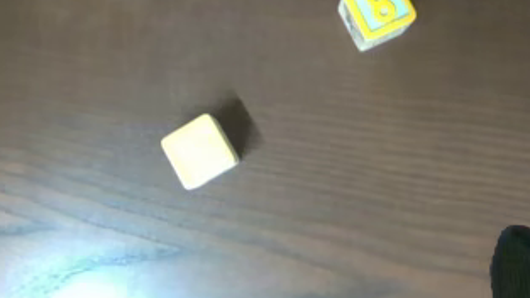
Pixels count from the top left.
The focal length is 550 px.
Determine whether the cube seen at (197, 148) is wider than 2 cm.
[A] No
[B] Yes
[B] Yes
How far off is the cube seen at (197, 148) from whoever took this picture?
[A] 28.7 cm
[B] 15.4 cm
[C] 4.4 cm
[D] 8.2 cm
[A] 28.7 cm
